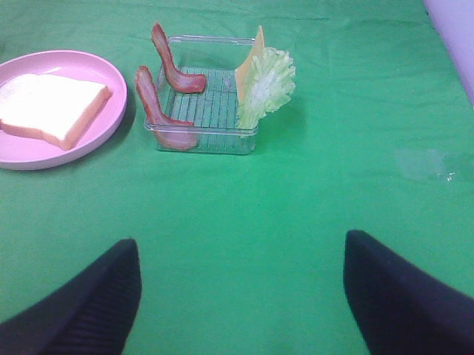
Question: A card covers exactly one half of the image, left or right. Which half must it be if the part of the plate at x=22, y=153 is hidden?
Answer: left

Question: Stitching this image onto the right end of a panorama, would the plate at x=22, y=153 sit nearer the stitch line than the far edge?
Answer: yes

